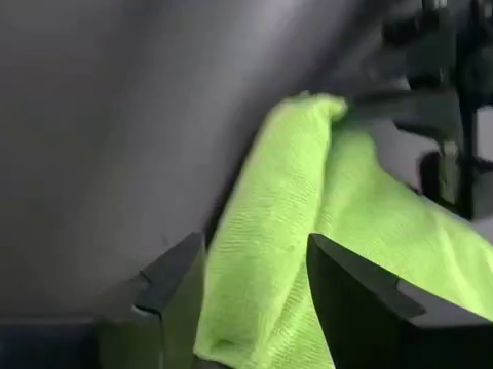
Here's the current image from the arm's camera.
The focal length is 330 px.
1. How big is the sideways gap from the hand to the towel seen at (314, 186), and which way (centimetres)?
3.6cm to the right
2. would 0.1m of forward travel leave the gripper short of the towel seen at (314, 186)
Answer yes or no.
No
